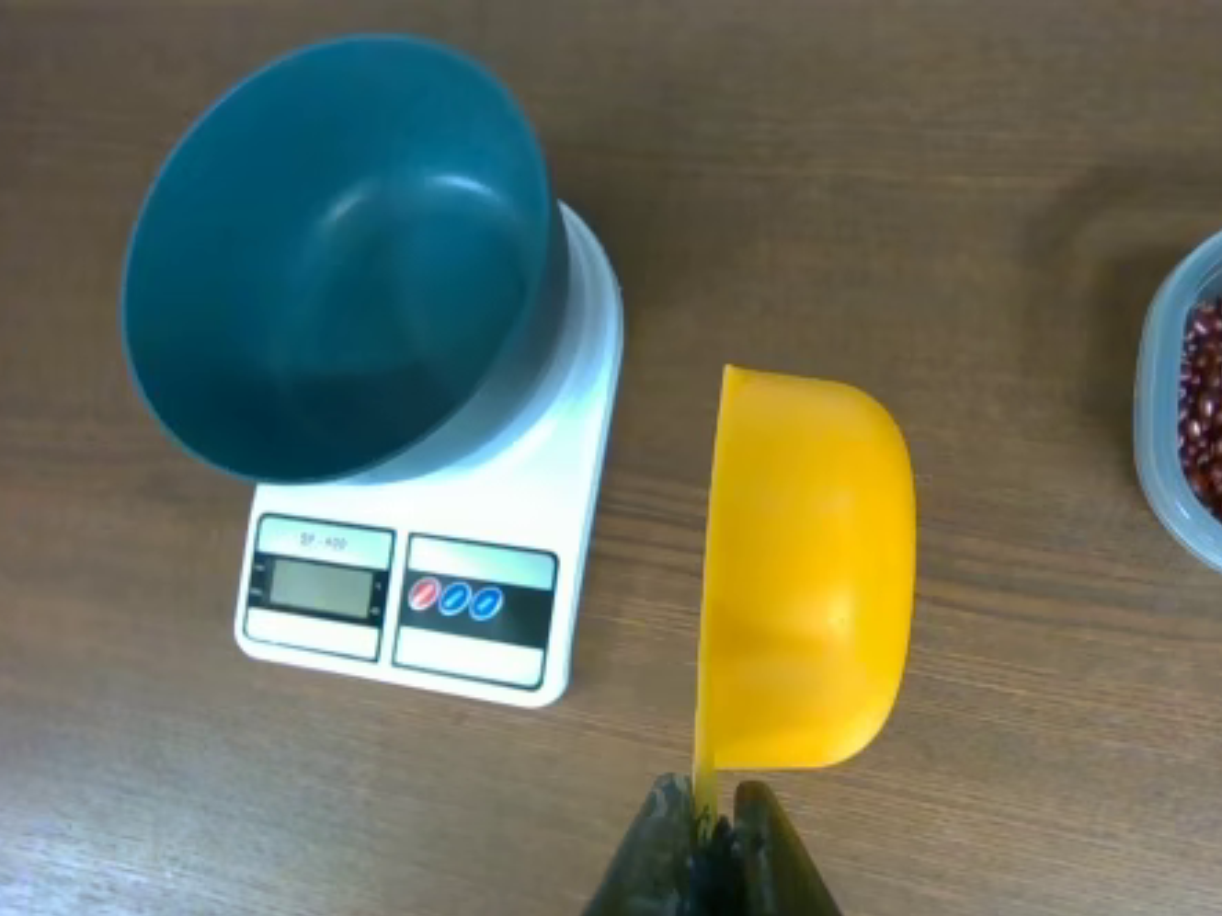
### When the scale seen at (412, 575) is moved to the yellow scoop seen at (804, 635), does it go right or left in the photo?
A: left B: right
B: right

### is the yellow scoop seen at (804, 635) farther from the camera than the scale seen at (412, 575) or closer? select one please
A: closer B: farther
A: closer

